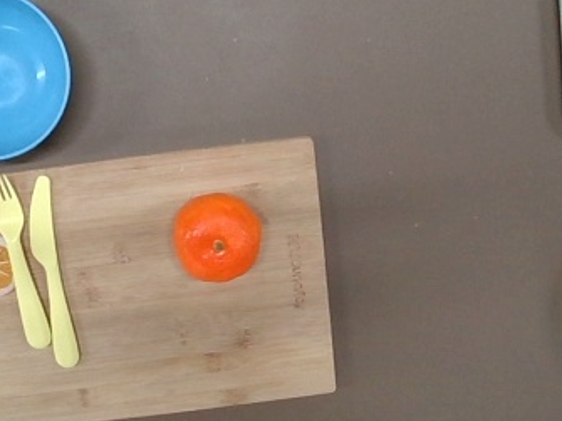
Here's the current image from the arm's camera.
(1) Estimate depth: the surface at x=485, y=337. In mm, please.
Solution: Its depth is about 633mm.
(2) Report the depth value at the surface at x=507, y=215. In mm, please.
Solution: Roughly 615mm.
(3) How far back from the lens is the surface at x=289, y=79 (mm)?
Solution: It's 567mm away.
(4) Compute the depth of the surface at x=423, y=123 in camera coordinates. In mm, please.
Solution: The surface at x=423, y=123 sits about 589mm away.
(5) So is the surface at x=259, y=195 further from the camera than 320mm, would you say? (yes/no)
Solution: yes
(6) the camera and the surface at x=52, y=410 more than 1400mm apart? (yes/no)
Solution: no
